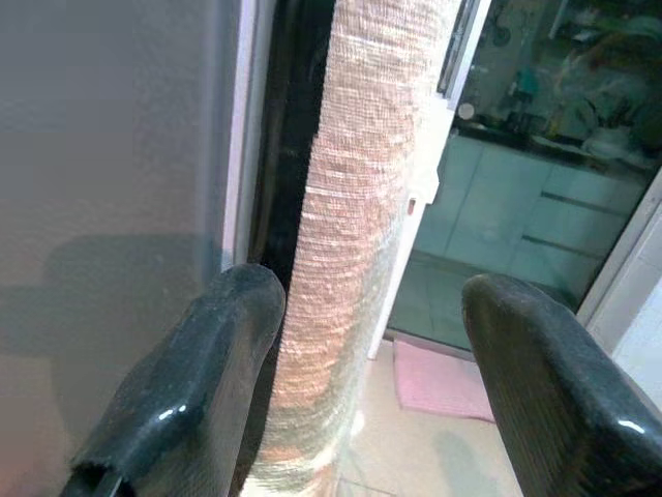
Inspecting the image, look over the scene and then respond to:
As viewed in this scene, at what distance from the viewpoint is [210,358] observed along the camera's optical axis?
0.06 meters

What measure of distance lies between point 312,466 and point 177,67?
13.1cm

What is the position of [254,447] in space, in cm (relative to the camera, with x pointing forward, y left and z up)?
(14.1, 2.6, -6.6)

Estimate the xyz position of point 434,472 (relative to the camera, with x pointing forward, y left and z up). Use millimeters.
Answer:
(1004, -242, -533)

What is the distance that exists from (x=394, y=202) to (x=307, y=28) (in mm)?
46

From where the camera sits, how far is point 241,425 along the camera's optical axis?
0.243ft

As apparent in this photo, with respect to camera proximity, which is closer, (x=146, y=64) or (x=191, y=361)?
(x=191, y=361)

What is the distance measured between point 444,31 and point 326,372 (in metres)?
0.10

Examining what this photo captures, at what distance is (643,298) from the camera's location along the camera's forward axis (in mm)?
1090

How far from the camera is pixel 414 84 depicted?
0.09 m

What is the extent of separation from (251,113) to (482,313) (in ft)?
0.22

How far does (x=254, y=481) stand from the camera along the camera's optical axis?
5.90 inches

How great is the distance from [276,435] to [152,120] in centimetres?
10.1

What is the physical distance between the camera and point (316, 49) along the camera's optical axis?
8.6 centimetres

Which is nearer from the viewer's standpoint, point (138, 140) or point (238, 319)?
point (238, 319)

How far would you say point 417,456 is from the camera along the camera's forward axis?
1036 millimetres

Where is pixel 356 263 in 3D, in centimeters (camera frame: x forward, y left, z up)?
(10.9, -0.6, -0.4)

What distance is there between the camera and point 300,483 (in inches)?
5.90

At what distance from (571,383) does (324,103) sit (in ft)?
0.23

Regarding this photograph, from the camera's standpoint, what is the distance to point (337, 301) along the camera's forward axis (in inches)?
4.47
